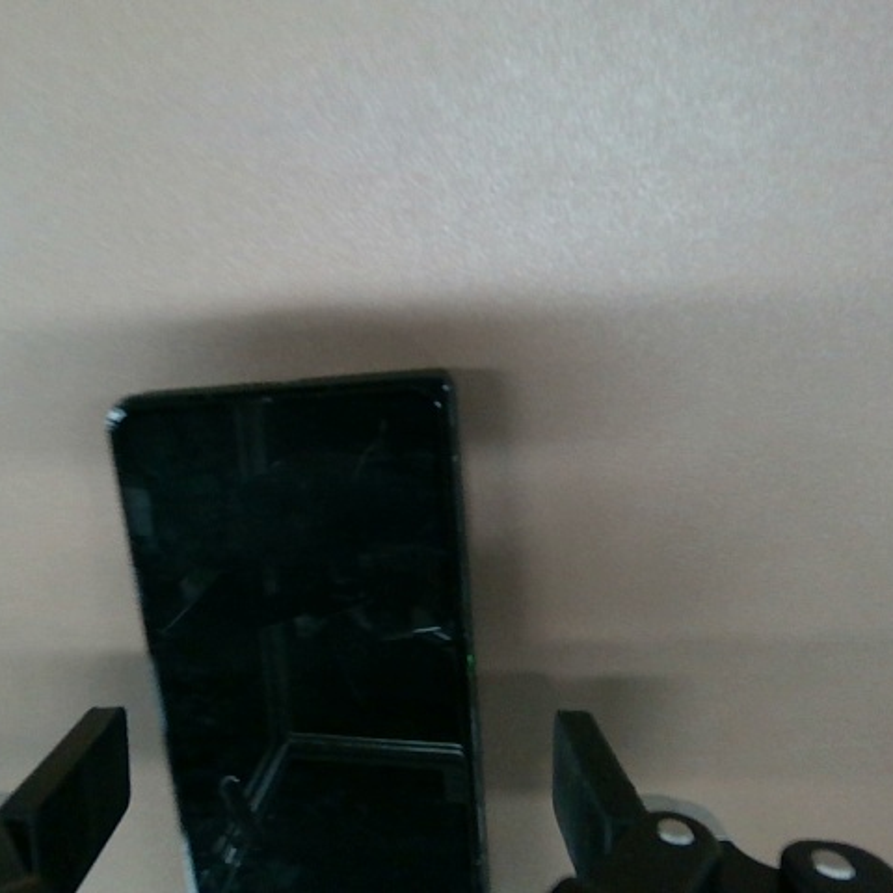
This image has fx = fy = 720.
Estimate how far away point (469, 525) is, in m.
0.153
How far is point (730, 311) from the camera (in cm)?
13.6
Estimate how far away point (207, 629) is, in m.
0.140
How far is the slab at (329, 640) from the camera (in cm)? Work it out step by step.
Real size ≈ 6.5 cm
Endpoints: (148, 653), (471, 630)
Apparent size = sqrt((471 - 148)^2 + (653 - 630)^2) = 324 px
Depth = focal length * real size / apparent size = 720 * 6.5 / 324 = 14.4 cm
